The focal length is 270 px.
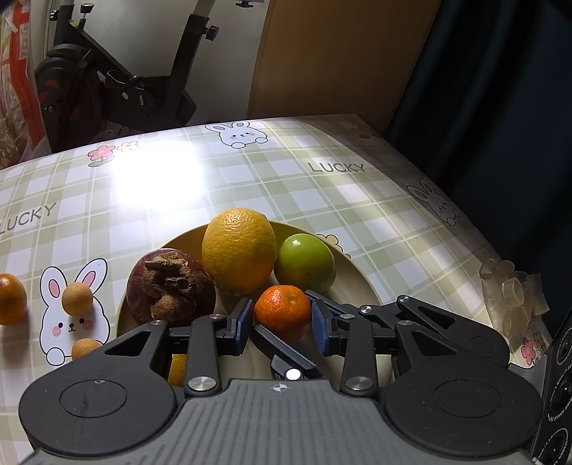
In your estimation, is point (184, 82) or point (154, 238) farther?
point (184, 82)

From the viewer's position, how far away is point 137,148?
0.303 metres

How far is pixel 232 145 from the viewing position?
34.1 cm

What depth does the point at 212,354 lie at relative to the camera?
76 millimetres

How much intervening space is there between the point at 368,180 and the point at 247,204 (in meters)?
0.180

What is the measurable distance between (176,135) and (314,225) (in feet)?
0.770

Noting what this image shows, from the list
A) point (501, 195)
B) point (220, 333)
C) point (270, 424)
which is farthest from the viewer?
point (501, 195)

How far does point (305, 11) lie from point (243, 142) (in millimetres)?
305

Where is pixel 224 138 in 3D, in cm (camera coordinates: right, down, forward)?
(-7.8, -14.4, 34.9)

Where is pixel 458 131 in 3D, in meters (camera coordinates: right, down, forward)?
(0.333, -0.205, 0.387)

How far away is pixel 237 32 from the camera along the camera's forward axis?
87.0 centimetres

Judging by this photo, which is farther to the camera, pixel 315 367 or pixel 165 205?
pixel 165 205

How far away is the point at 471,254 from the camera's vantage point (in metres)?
0.305

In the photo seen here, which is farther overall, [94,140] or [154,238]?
[94,140]

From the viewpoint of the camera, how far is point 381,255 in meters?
0.268

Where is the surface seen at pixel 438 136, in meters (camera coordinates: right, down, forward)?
(0.313, -0.209, 0.434)

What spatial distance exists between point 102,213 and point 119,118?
89.1 cm

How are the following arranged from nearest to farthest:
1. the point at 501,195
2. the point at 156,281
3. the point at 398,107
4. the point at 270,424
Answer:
the point at 270,424 → the point at 156,281 → the point at 501,195 → the point at 398,107

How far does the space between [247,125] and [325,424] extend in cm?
41.3

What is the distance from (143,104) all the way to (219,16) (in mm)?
521

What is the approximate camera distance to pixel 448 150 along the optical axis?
41.8 centimetres

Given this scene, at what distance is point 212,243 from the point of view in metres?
0.177

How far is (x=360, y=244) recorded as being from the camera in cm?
27.1
